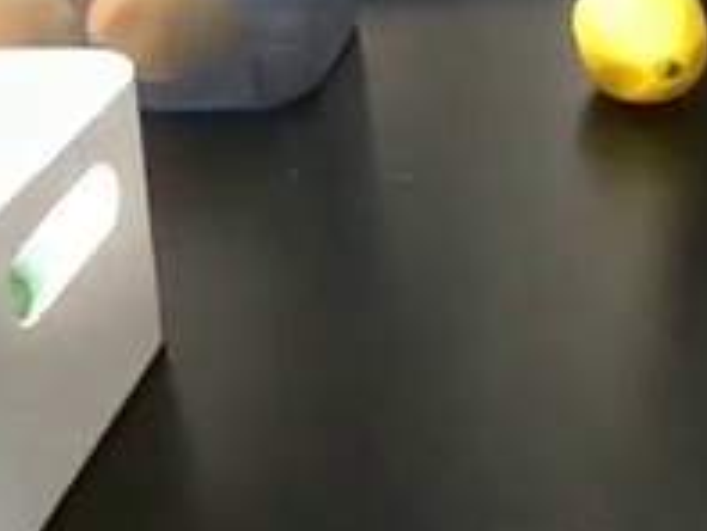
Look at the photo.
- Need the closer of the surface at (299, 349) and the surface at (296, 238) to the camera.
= surface at (299, 349)
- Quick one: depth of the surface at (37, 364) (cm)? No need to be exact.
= 28
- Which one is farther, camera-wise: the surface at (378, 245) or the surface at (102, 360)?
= surface at (378, 245)
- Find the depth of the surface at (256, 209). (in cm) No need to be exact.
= 42
